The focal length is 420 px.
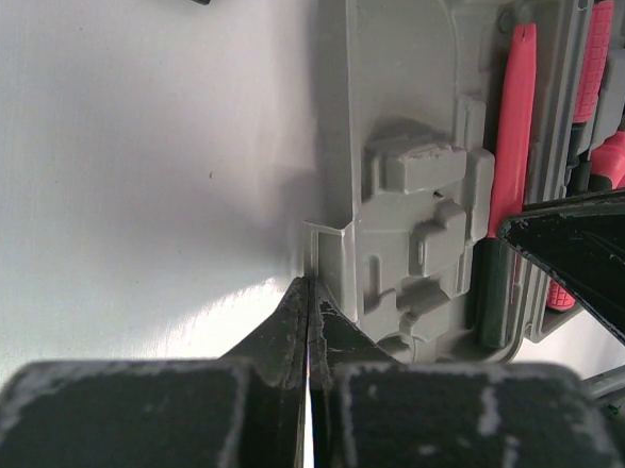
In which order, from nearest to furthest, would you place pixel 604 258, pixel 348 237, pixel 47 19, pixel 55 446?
1. pixel 55 446
2. pixel 47 19
3. pixel 348 237
4. pixel 604 258

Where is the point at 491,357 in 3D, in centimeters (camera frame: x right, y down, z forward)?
(9.9, 6.9, 22.7)

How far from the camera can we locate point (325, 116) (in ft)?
0.481

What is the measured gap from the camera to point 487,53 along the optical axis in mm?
176

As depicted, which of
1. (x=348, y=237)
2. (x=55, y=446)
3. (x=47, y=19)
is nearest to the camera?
(x=55, y=446)

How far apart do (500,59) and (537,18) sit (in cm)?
2.1

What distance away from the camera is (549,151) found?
0.630 ft

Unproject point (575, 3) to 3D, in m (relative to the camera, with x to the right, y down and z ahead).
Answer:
(0.109, -0.096, 0.171)

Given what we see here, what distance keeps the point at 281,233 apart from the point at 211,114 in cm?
5.0

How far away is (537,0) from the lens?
0.174 metres

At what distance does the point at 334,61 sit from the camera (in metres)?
0.134

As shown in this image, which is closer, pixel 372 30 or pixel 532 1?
pixel 372 30

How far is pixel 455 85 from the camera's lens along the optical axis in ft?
0.562

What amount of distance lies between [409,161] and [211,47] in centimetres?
7.5

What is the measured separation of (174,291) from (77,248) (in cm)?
3.3

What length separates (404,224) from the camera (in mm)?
171

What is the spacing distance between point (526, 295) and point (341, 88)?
15.8 centimetres

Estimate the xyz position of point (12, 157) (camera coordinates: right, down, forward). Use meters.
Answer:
(-0.075, -0.019, 0.102)

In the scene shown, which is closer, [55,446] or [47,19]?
[55,446]

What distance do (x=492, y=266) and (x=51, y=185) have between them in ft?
0.632

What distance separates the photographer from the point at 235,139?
0.133m

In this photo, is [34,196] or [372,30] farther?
[372,30]

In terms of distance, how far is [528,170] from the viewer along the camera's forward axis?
19.7 centimetres
